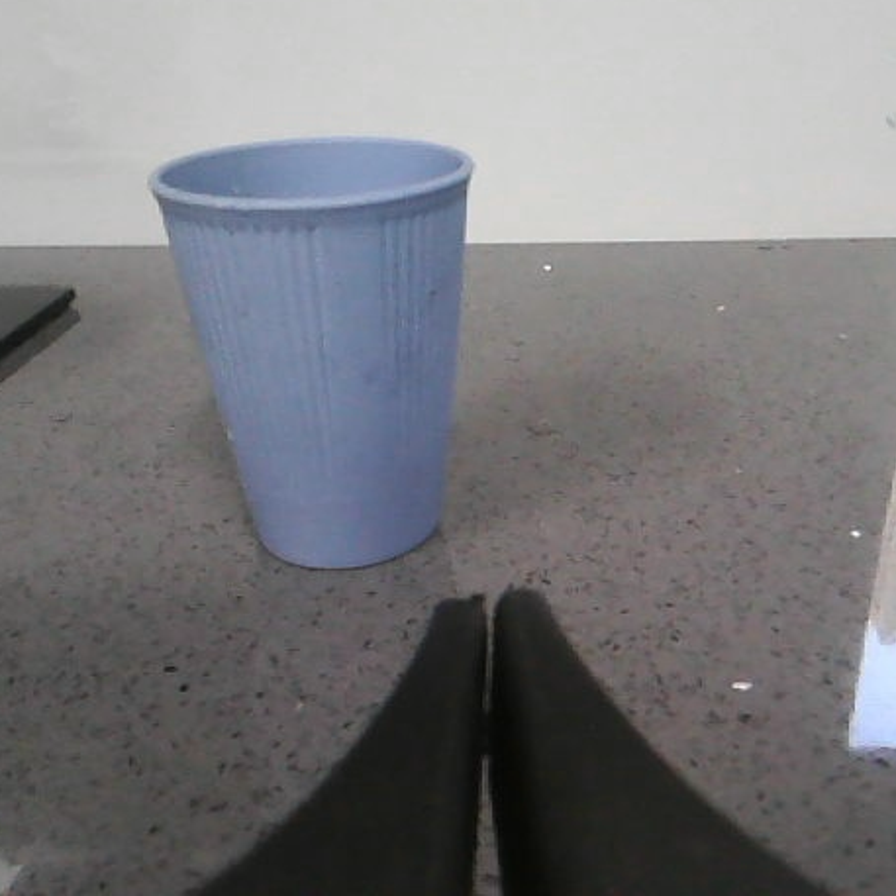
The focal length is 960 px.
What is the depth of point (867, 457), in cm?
32.7
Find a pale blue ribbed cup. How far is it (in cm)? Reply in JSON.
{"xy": [316, 348], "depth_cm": 23.4}
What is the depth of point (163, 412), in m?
0.372
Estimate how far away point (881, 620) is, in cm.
24.8
